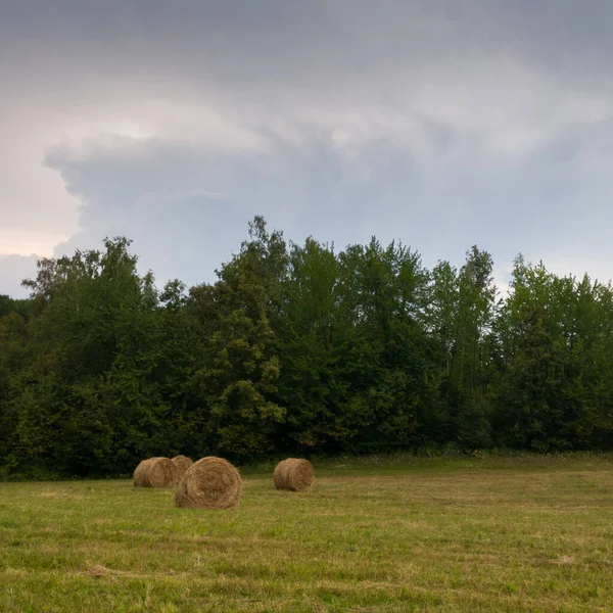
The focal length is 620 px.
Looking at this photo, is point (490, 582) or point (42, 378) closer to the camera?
point (490, 582)

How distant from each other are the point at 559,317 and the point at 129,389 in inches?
1320

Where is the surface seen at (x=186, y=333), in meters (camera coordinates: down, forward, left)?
(2.03, 46.66, 8.98)

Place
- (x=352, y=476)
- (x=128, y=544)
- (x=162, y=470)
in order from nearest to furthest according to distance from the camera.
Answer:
(x=128, y=544)
(x=162, y=470)
(x=352, y=476)

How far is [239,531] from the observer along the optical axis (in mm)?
12070

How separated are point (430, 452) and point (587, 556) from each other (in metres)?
34.1

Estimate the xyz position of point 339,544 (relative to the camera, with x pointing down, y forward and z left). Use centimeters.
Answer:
(418, 1098, -58)

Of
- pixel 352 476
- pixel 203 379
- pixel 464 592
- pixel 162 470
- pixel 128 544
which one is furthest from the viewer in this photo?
pixel 203 379

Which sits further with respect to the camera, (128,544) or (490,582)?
(128,544)

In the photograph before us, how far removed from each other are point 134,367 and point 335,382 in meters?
14.1

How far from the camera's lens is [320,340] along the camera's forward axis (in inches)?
1818

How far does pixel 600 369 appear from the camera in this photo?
46969 mm

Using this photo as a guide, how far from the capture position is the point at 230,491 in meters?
18.1

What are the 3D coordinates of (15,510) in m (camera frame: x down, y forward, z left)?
(5.00, 15.30, 7.13)

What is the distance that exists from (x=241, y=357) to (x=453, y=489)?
20.4 metres

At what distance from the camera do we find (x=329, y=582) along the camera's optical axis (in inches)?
314

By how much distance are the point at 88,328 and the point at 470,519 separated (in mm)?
35336

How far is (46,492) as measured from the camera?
2397cm

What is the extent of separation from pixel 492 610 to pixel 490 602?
343 mm

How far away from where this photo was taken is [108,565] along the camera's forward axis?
29.0 ft

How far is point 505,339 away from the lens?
51.3m

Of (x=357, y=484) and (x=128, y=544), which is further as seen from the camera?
(x=357, y=484)

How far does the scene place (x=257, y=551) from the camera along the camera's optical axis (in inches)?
398
